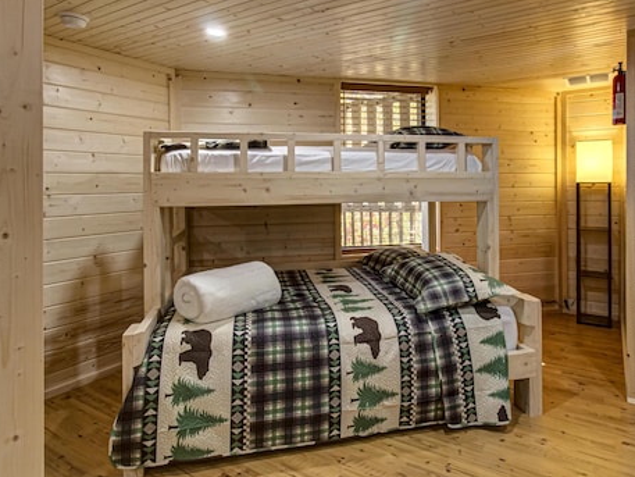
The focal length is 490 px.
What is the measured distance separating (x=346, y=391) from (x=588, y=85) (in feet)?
11.9

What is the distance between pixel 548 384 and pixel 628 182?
1.33 m

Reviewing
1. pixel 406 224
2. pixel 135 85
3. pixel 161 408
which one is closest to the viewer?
pixel 161 408

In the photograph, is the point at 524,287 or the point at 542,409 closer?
the point at 542,409

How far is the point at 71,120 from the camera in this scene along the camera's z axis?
326cm

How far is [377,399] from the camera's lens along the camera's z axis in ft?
7.84

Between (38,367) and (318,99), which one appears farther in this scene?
(318,99)

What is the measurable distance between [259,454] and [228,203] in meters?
1.27

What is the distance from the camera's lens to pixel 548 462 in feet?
7.17

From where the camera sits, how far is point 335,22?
2.81 meters

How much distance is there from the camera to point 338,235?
416 cm

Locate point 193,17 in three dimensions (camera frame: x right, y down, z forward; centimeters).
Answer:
(-68, -123, 276)

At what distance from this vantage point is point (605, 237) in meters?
4.40

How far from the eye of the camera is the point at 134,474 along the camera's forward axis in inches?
87.1

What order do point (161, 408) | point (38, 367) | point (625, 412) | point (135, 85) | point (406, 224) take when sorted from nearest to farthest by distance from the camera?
point (38, 367), point (161, 408), point (625, 412), point (135, 85), point (406, 224)

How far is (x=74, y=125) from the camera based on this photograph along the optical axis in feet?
10.7

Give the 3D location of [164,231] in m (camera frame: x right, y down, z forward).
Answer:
(-0.87, -0.04, 2.86)

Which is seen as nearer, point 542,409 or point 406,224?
point 542,409

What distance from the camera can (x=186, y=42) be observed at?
10.6ft

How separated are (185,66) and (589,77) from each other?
10.7 feet

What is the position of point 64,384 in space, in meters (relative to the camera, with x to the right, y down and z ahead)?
(-1.62, 0.94, 3.24)

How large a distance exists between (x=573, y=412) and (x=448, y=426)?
2.52 feet

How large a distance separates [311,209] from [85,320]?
1.87m
